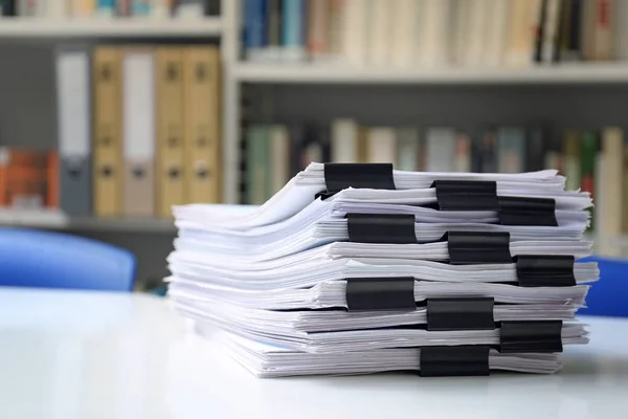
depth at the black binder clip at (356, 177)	0.98 meters
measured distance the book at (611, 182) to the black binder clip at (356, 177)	1.26 meters
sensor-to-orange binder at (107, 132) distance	2.23 meters
